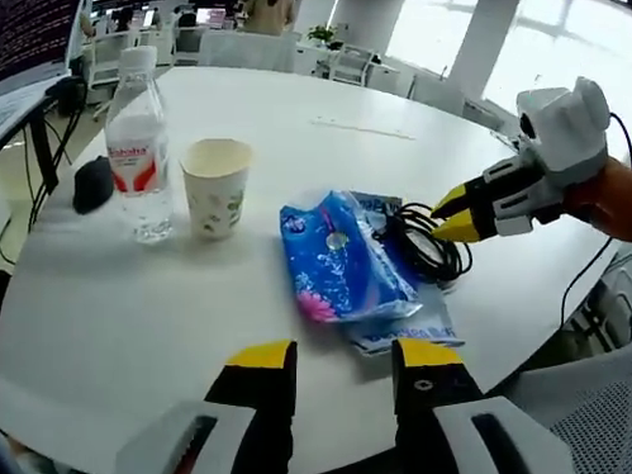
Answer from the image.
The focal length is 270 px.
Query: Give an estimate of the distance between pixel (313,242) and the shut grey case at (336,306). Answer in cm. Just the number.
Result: shut grey case not visible
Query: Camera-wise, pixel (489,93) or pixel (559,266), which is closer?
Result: pixel (559,266)
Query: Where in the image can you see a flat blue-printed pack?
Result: (410,326)
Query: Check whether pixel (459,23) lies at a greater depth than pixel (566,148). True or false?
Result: true
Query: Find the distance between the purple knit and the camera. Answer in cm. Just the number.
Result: no purple knit visible
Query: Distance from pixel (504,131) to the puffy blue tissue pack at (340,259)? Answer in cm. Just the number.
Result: 293.3
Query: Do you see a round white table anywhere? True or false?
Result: true
